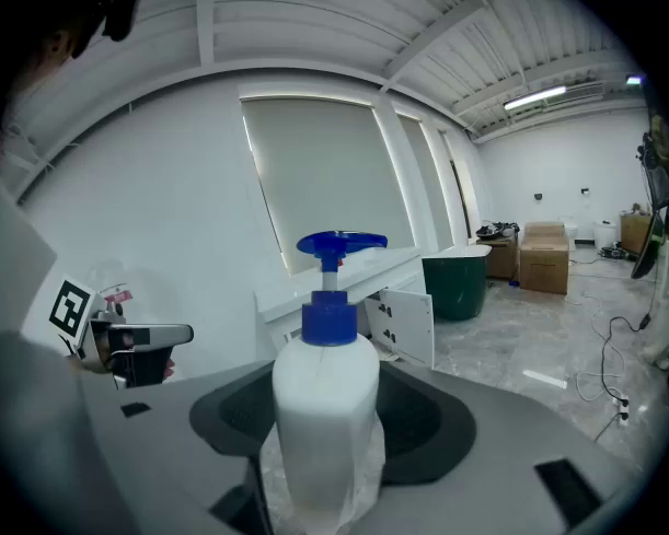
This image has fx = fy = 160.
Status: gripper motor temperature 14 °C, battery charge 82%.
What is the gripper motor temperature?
The gripper motor temperature is 14 °C.
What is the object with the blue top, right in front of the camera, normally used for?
Dispensing liquid, such as soap or lotion
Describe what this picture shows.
A wide-angle view of a white room with shaded windows, cardboard boxes and a dark green tub in the background, and a white bottle with a blue pump top close to the camera.
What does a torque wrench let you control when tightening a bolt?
It lets you control how much torque is applied to the bolt.
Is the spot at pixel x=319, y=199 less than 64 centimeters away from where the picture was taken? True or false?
false
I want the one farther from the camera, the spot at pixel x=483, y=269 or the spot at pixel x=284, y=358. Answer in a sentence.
Out of the spot at pixel x=483, y=269 and the spot at pixel x=284, y=358, the one further from the camera is the spot at pixel x=483, y=269.
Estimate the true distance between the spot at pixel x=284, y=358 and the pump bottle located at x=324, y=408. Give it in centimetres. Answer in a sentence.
The distance from the spot at pixel x=284, y=358 to the pump bottle located at x=324, y=408 is 3.6 centimeters.
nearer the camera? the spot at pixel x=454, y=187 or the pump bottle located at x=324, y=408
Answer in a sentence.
When the spot at pixel x=454, y=187 and the pump bottle located at x=324, y=408 are compared by distance to the camera, the closer is the pump bottle located at x=324, y=408.
